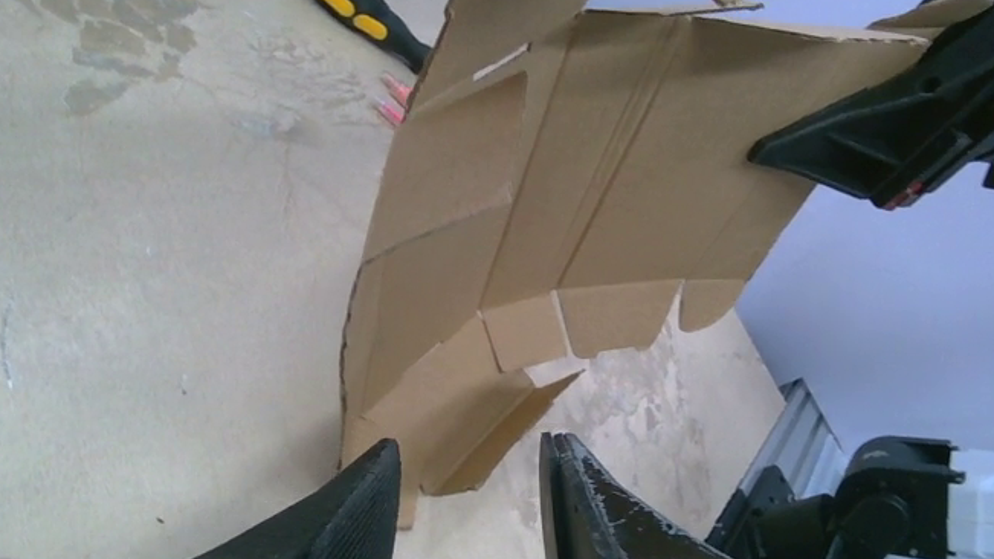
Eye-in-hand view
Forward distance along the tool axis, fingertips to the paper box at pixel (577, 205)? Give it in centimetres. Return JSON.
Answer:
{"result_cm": 17.6}
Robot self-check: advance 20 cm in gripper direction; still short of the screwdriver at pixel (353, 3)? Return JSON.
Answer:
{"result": true}
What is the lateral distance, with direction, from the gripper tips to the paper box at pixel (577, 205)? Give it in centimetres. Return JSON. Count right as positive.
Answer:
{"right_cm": 3.9}
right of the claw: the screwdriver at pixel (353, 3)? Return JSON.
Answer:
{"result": false}
